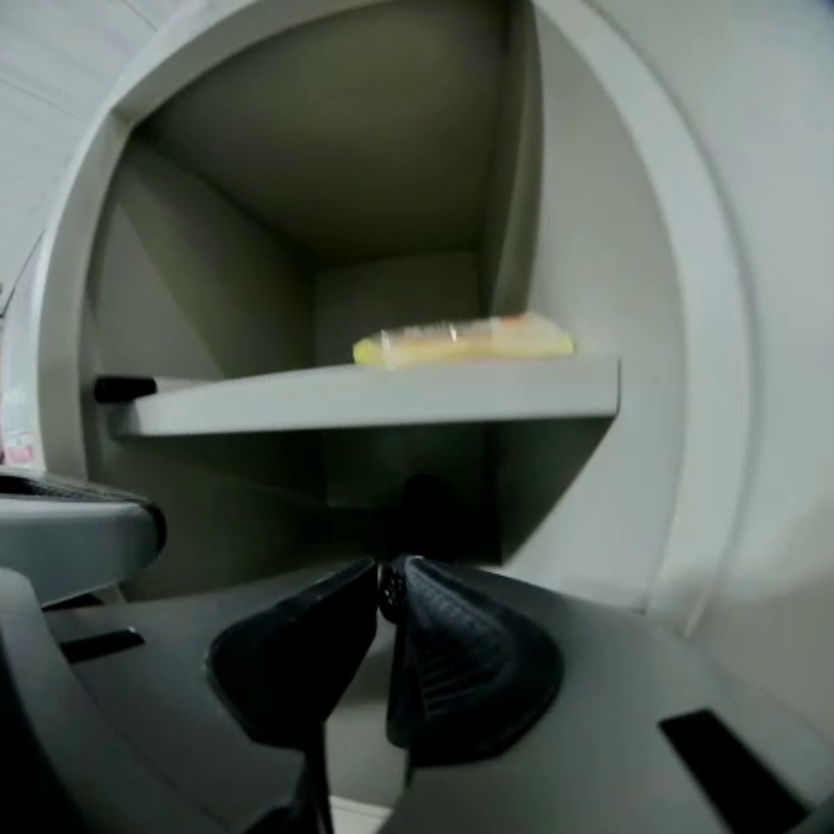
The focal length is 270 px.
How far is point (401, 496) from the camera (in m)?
0.453
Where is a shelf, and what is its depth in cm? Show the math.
Position in the image: (373, 400)
Opposite edges: (365, 368), (368, 428)
Size in pixels = √((368 - 365)² + (428 - 368)²) = 60 px
Actual size ≈ 2.3 cm
Depth = focal length × actual size / size in pixels = 270 × 2.3 / 60 = 10.3 cm
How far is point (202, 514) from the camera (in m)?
0.208
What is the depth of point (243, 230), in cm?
26.1
